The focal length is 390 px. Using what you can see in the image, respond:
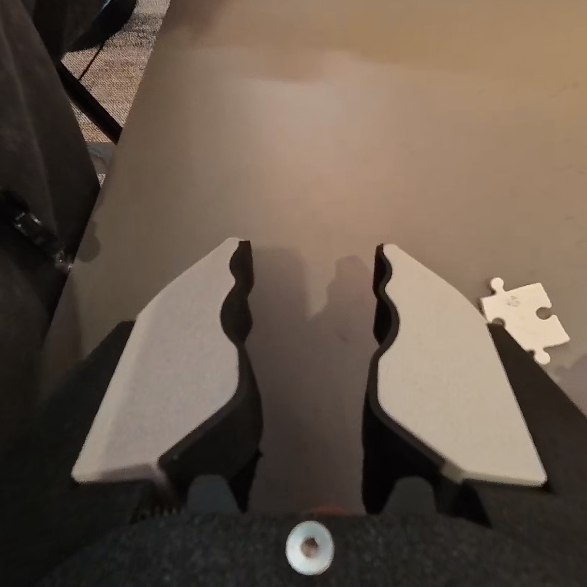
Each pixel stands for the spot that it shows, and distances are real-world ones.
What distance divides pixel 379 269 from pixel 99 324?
16.2cm

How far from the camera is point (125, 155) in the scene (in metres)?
0.246

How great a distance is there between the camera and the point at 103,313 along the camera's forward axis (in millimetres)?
216

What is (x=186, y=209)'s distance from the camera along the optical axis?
0.734 feet

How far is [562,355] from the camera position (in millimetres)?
158

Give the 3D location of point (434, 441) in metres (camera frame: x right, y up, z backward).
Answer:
(0.024, -0.025, -0.066)

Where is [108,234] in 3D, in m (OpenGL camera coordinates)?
(-0.106, 0.035, -0.231)

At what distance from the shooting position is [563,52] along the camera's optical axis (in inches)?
7.75

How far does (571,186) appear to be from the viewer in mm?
176

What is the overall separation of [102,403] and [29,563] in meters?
0.025

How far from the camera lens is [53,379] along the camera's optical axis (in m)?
0.211

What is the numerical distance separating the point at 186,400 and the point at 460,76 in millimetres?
225

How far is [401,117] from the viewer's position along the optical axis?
0.685 ft

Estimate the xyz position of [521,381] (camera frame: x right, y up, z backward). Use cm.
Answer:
(4.6, -1.7, -7.6)

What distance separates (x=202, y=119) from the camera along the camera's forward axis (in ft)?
0.790
